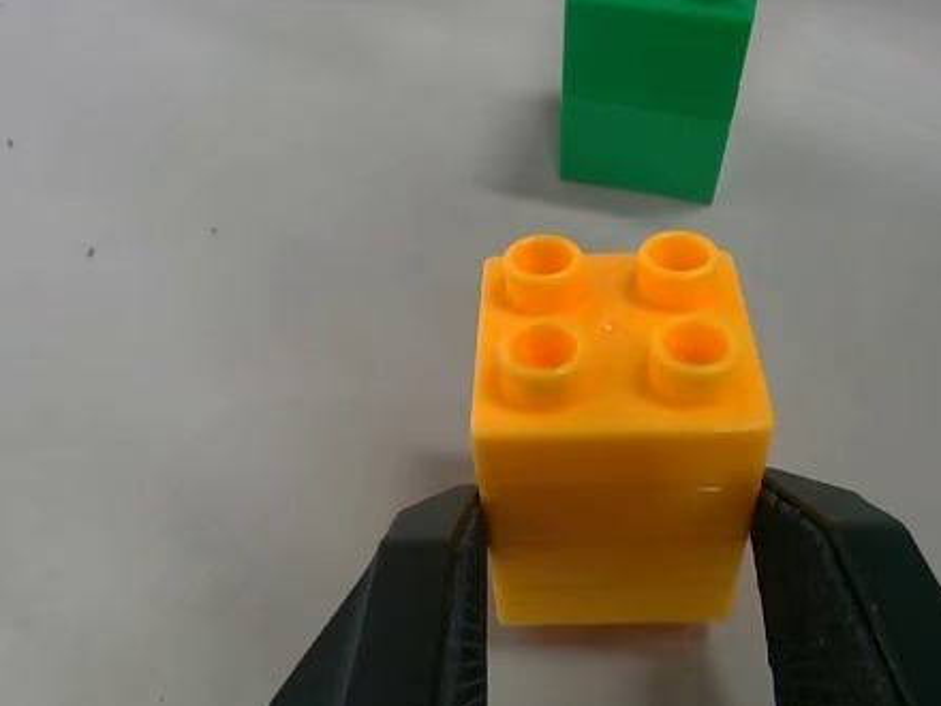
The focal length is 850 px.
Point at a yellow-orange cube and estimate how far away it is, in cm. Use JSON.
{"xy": [619, 411], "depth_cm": 8.8}
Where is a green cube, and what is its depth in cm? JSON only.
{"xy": [655, 69], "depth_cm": 14.3}
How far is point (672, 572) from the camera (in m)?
0.107
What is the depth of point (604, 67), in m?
0.145
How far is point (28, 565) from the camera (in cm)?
11.8
